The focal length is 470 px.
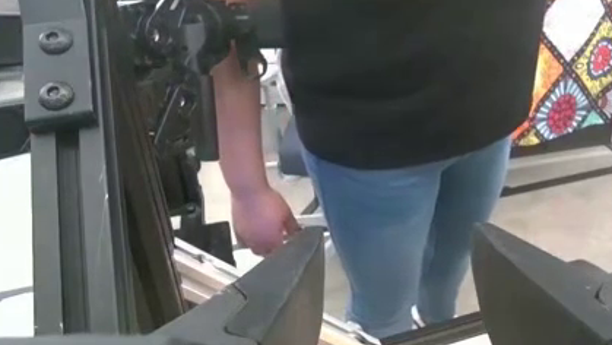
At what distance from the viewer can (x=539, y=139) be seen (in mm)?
2031

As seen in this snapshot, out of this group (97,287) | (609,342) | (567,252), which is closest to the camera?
(609,342)

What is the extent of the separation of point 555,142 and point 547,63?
0.38 metres

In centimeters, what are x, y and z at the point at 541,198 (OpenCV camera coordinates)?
(97.1, 10.6, 186.3)

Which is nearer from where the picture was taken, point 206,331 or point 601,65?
point 206,331

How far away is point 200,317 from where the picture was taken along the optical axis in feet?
0.22

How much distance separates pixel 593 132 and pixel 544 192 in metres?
0.46

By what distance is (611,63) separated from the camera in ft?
6.36

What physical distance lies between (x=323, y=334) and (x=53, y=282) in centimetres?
17.9

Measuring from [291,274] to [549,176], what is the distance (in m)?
2.22

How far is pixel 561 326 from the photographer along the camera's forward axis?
0.216 feet

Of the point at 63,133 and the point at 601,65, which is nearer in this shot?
the point at 63,133

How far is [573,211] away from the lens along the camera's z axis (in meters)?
1.75

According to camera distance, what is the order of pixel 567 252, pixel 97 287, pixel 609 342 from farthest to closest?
pixel 567 252 → pixel 97 287 → pixel 609 342

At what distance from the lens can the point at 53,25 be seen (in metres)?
0.17

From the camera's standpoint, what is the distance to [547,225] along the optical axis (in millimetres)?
1689

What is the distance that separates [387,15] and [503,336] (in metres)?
0.46

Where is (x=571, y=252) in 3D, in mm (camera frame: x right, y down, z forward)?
(908, 273, 1534)

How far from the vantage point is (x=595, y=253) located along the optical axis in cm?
151.3

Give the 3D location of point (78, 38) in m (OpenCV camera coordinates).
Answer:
(-0.079, -0.047, 0.174)

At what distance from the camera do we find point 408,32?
503 millimetres

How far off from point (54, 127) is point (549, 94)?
7.028 feet

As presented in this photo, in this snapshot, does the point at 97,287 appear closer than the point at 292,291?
No
